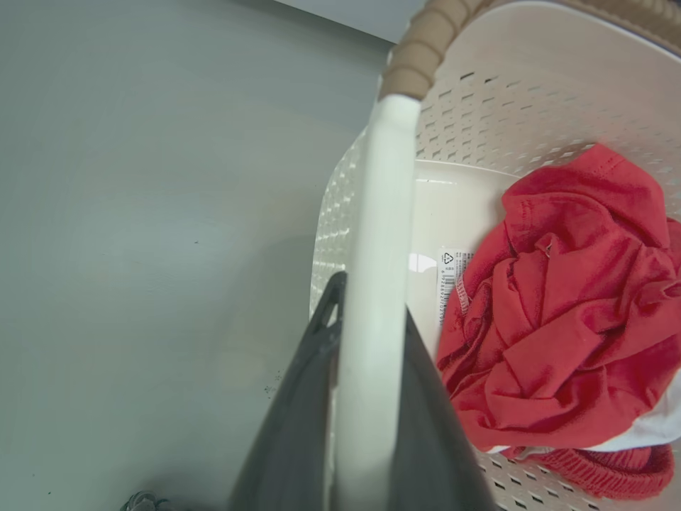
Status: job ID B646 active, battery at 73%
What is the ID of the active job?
The active job ID is B646.
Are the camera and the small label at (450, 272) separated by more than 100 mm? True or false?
true
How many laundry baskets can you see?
There is one laundry basket.
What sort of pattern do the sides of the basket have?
Rows of small holes
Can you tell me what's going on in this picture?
A gripper is positioned at the rim of a white plastic basket that holds crumpled red fabric, on a plain grey-green surface.
